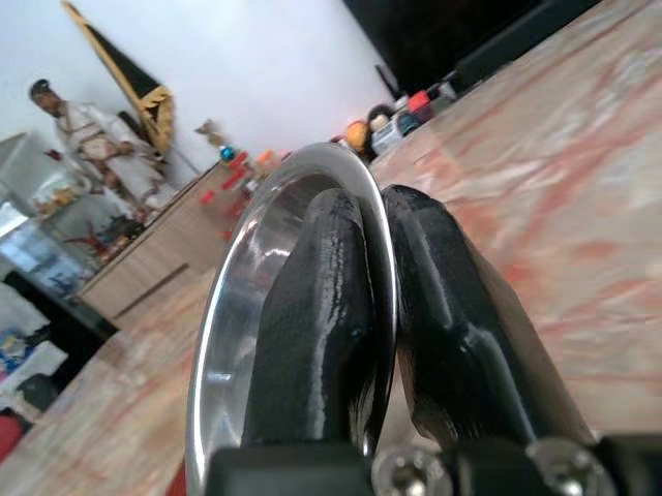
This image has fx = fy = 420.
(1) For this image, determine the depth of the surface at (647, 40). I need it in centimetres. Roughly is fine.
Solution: Estimated at 40cm.
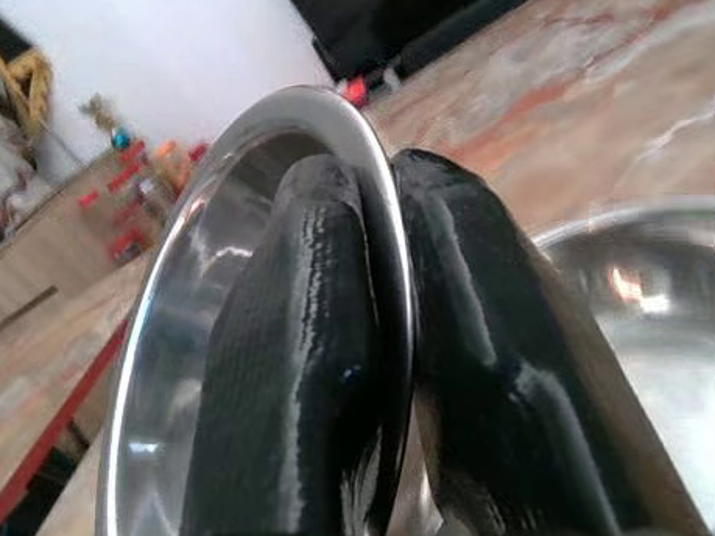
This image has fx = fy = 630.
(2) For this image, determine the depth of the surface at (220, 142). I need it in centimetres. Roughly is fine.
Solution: Estimated at 17cm.
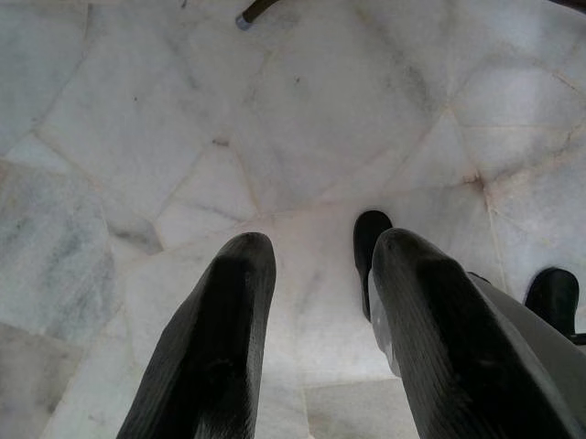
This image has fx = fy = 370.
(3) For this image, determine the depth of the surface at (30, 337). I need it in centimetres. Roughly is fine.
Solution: Estimated at 75cm.
